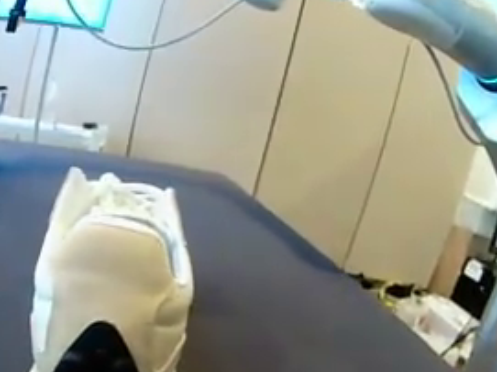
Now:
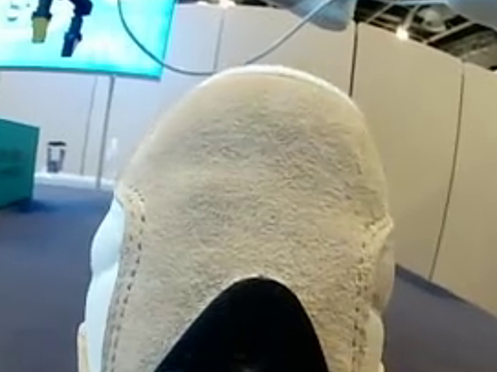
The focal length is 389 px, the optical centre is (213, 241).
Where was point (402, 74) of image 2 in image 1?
[345, 40]
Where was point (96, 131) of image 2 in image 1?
[37, 75]
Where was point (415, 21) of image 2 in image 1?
out of view
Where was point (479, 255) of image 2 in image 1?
[405, 220]
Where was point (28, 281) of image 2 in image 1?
out of view
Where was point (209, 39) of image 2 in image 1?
out of view
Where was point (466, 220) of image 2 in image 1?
[394, 185]
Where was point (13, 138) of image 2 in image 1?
out of view
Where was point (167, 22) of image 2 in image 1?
out of view
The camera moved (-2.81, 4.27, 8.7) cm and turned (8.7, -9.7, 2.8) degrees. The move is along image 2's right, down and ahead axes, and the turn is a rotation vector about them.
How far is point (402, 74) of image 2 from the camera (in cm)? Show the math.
Same point in image 1: (345, 40)
Lens distortion: too large to triangulate
Depth ≈ 200.7 cm
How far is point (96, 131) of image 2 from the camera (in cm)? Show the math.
Same point in image 1: (37, 75)
Lens distortion: too large to triangulate
Depth ≈ 221.1 cm
